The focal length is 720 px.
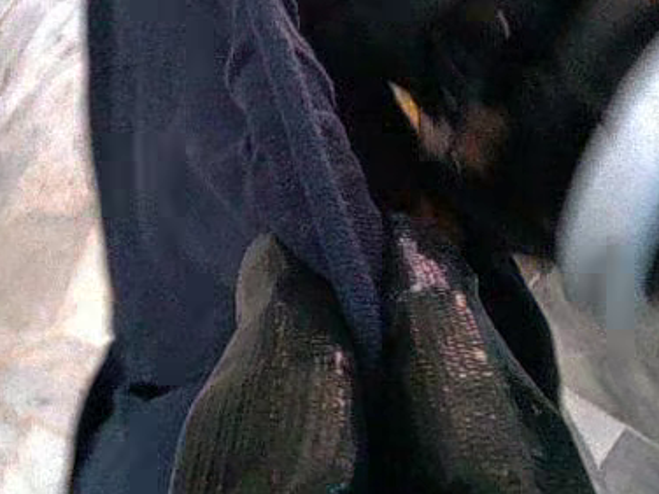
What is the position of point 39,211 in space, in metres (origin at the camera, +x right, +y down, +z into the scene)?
(-0.428, -0.053, 1.041)

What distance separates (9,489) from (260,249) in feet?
2.772

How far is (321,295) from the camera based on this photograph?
73 millimetres

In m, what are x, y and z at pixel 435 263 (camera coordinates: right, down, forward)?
(0.011, 0.002, 0.073)

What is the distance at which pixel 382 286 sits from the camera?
0.074 metres

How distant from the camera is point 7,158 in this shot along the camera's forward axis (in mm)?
1083

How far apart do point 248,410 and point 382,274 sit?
0.022 meters

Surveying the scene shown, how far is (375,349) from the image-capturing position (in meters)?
0.069

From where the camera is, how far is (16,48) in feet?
4.092

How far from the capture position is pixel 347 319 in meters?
0.072

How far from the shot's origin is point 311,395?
6.2cm

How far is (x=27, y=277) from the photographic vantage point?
967 millimetres

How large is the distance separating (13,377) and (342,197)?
90.7 centimetres

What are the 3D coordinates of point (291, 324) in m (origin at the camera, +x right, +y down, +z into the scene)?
(-0.004, 0.007, 0.067)

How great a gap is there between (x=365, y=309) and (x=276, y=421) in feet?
0.054

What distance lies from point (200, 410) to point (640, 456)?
4.037ft

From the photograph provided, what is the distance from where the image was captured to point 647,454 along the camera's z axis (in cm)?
115.4
